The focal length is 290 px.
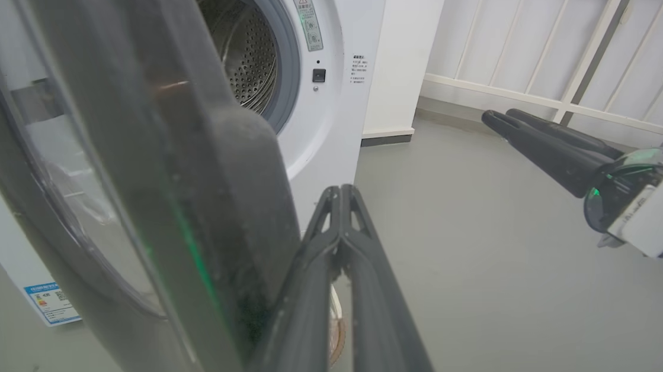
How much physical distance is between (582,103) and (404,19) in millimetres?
996

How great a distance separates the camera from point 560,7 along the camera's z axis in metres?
1.172

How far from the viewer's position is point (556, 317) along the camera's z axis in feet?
2.282

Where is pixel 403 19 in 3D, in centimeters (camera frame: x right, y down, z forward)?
(27.6, -64.8, 109.0)

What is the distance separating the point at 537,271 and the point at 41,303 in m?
1.172

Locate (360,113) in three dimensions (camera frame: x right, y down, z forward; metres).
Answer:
(0.054, -0.137, 0.545)

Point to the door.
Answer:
[147,149]

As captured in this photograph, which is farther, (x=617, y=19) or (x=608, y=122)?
(x=608, y=122)

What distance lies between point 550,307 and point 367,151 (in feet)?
2.803

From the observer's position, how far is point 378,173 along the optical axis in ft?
3.791

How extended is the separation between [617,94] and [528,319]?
4.129ft

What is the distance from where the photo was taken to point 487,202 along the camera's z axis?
41.77 inches

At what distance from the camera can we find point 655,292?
0.766 m

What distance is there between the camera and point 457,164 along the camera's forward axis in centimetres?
127.1

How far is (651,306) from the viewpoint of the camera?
731 mm

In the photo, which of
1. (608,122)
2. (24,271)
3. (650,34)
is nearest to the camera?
(24,271)

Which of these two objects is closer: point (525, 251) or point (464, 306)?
point (464, 306)

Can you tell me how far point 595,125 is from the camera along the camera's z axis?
4.412 ft
